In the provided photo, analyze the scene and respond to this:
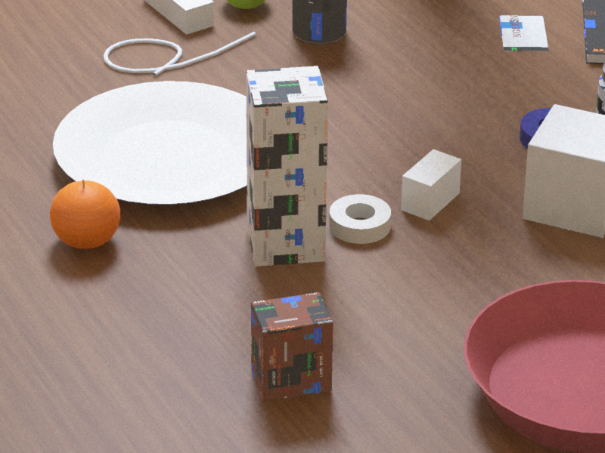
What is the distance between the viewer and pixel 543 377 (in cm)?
224.0

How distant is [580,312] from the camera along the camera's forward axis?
2303mm

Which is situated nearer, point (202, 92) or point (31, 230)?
point (31, 230)

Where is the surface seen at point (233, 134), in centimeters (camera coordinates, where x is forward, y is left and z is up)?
(259.4, 7.8, 10.4)

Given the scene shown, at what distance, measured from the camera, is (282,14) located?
9.304 ft

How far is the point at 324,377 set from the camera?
221.4 centimetres

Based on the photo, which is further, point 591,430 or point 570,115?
point 570,115

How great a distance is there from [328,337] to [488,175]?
43.0 cm

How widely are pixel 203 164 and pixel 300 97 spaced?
28.1cm

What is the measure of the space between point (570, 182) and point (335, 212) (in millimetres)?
251

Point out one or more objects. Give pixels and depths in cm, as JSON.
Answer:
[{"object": "card", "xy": [523, 33], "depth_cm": 280.0}, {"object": "plate", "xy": [158, 142], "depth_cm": 258.5}]

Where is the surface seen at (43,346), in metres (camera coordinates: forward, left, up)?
(2.282, 0.257, -0.119)

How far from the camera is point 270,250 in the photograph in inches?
93.93

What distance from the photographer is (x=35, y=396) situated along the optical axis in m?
2.216

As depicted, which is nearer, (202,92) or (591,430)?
(591,430)

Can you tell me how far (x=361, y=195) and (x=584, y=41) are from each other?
45.9 centimetres

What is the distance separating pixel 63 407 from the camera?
220.3cm

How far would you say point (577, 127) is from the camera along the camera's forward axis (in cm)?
244.4
